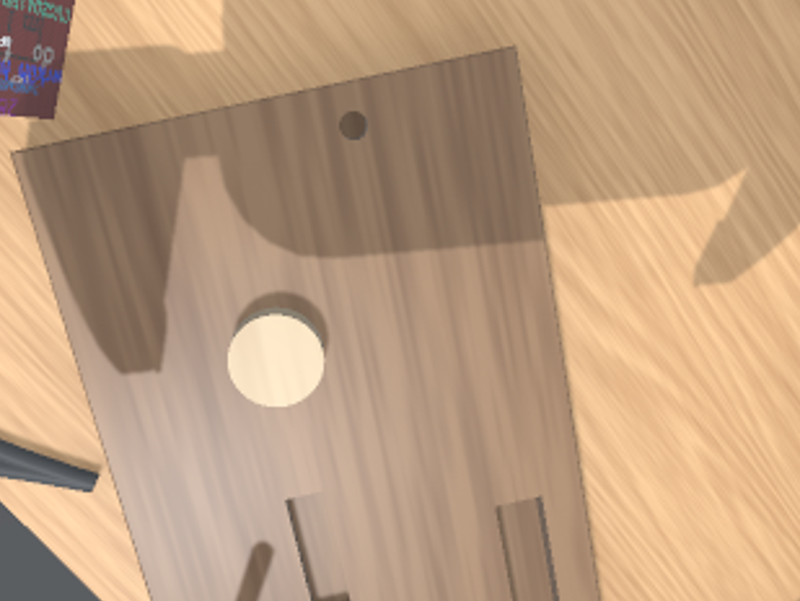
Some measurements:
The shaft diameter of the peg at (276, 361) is 2 centimetres.
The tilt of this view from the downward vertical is 14 deg.
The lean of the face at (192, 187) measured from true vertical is 90 deg.
